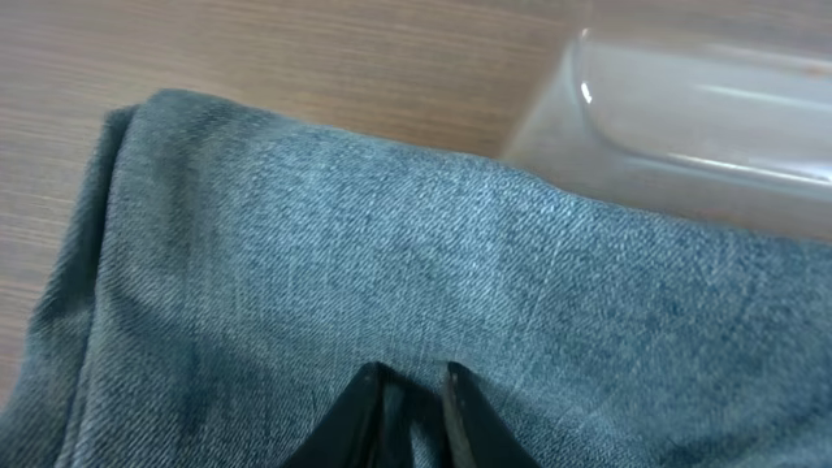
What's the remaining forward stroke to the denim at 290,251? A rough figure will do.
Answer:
3 cm.
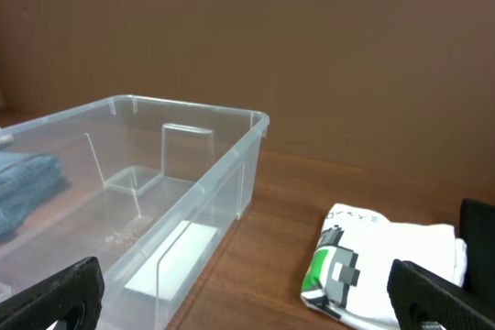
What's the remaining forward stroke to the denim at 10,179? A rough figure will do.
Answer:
24 cm.
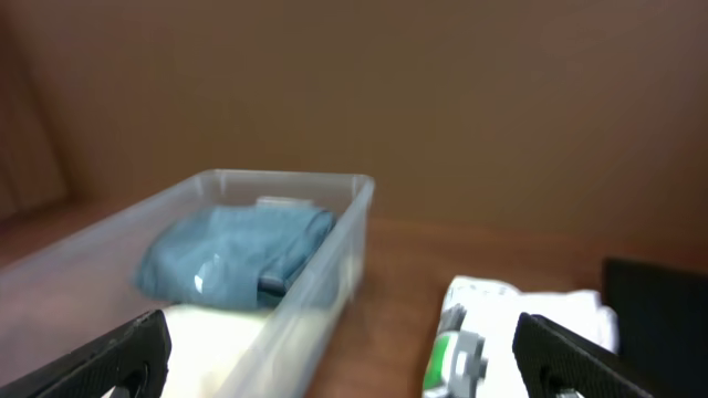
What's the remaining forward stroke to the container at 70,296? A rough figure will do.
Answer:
21 cm.
